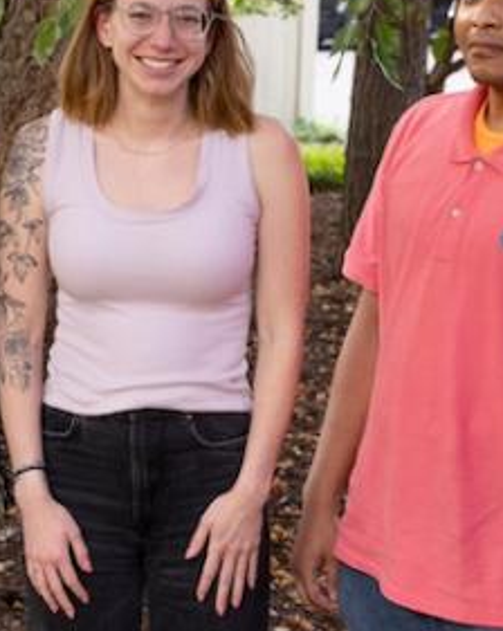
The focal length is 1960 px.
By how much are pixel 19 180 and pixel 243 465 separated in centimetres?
61

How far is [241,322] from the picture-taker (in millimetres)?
3290

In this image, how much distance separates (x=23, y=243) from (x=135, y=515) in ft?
1.63

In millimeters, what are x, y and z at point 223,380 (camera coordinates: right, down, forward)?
(-47, 108, 3257)

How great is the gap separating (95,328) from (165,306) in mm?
127

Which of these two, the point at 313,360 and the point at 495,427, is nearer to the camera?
the point at 495,427

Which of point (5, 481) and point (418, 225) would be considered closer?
point (418, 225)

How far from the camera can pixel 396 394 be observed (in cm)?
320

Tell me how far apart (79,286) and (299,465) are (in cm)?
417

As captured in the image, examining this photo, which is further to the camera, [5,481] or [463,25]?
[5,481]

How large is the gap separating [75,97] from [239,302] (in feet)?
1.47

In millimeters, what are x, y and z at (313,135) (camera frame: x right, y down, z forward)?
(684, -1993, 21916)

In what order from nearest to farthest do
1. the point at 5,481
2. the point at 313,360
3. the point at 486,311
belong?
the point at 486,311 < the point at 5,481 < the point at 313,360

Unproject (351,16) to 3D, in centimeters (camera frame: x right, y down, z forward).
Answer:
(23, -67, 448)

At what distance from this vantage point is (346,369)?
3399 millimetres

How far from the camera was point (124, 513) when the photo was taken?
3.26 meters

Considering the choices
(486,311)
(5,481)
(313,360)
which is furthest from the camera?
(313,360)

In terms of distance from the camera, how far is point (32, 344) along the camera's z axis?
3.33 meters

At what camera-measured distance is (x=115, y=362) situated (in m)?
3.22

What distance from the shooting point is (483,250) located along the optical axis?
302cm

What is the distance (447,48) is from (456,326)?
3675mm

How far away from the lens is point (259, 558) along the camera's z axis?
3.28 metres

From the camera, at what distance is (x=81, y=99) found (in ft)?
10.9
